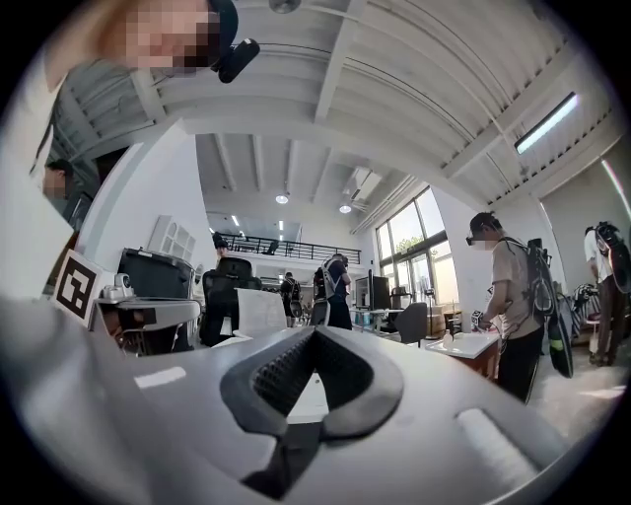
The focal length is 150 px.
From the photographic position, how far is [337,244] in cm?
783.3

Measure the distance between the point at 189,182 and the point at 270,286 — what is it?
213.73 inches

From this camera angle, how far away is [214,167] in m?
5.580

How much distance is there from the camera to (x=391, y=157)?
1.444 meters

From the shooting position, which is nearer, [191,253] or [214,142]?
[191,253]

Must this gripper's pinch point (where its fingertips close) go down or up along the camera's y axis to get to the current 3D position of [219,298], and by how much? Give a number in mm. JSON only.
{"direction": "down", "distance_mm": 362}

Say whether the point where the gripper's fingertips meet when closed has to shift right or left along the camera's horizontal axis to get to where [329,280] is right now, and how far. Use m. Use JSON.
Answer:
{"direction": "right", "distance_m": 0.227}

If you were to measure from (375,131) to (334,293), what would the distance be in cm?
203.5

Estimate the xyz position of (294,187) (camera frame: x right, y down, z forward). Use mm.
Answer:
(-953, -3243, 7140)

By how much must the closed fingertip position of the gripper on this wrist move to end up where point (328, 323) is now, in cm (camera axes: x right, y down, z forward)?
(20.8, 85.9, 168.4)

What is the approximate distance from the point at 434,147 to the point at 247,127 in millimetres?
2304

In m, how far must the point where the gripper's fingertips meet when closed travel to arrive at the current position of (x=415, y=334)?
1.787

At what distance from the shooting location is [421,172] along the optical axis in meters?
1.548

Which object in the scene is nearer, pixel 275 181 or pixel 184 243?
pixel 184 243

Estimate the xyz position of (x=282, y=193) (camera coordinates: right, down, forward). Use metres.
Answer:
(-1.594, -3.025, 7.350)

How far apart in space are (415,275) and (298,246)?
5308 millimetres

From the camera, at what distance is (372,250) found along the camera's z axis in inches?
274.71

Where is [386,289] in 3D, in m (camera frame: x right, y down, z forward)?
(1.123, 0.572, 2.089)

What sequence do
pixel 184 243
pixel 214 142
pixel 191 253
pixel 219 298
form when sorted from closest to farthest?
pixel 219 298 < pixel 184 243 < pixel 191 253 < pixel 214 142

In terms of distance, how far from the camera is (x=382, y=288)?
6.667 feet

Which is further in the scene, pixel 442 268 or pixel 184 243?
pixel 442 268

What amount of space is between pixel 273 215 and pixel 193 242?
476.7 cm

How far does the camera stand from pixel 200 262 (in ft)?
10.633

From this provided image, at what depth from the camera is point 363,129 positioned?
4.286 feet

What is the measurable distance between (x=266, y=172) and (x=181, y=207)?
4.847m

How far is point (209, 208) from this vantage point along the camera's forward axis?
21.416 ft

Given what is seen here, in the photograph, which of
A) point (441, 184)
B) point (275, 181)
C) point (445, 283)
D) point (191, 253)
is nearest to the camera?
point (441, 184)
